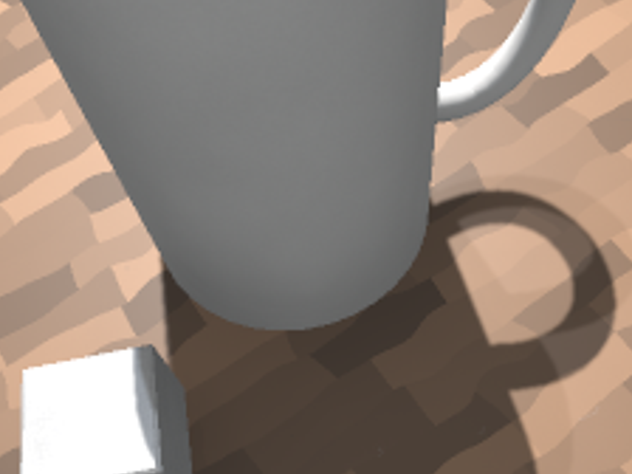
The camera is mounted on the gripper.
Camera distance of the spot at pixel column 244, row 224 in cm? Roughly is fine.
14
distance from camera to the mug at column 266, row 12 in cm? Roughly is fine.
10
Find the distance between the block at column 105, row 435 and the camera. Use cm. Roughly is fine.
14
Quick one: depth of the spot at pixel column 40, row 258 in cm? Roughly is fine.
21
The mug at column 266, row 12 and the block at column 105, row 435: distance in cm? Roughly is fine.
9
